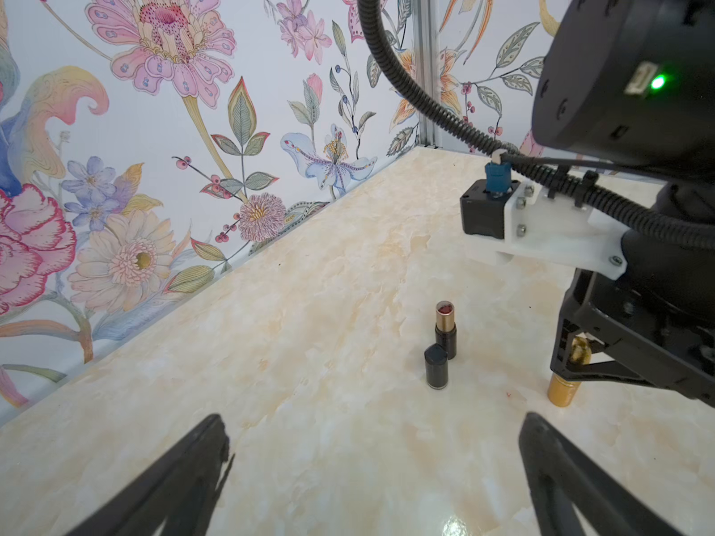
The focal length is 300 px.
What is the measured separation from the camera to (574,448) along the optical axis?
7.5 cm

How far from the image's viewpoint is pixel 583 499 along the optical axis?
67mm

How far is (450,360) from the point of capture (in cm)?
30.3

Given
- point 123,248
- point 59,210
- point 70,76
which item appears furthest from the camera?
point 123,248

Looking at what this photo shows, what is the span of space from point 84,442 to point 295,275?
0.898ft

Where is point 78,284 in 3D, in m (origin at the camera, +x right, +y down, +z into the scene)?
(-0.349, 0.020, 0.400)

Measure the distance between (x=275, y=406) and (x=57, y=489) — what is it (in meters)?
0.202

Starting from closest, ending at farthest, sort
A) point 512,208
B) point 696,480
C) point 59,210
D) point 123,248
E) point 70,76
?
1. point 512,208
2. point 696,480
3. point 70,76
4. point 59,210
5. point 123,248

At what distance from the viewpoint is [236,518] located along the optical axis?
247 mm

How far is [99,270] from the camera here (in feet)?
1.341

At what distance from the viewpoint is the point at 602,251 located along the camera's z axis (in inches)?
5.53

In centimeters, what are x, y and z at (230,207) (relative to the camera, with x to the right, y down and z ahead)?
(-20.3, -9.2, 49.6)

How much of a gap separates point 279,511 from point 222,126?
44.6cm

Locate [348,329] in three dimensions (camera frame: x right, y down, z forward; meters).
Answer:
(-0.009, 0.068, 0.360)

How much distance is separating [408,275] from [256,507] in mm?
274

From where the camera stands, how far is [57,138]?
1.123 ft

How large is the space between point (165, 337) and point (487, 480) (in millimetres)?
400

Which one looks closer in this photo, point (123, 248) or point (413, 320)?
point (413, 320)

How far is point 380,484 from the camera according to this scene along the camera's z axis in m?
0.241

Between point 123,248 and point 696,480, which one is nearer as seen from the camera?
point 696,480

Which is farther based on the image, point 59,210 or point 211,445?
point 59,210

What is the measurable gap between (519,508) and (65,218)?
526 millimetres

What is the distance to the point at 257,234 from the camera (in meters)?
0.544
